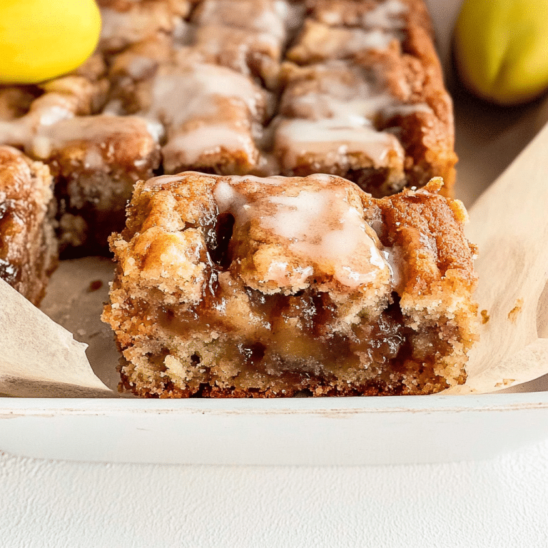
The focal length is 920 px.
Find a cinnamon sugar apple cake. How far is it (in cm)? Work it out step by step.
Pixel: (291, 289)
Edge pixels: (114, 283), (471, 292)
Size in pixels = √((471 − 114)² + (292 − 283)²) = 357 px
Real size ≈ 7.0 cm
Depth = focal length × real size / size in pixels = 920 × 7.0 / 357 = 18.0 cm
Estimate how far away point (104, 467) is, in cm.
19.3
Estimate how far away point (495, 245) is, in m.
0.22
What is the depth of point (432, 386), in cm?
18.5
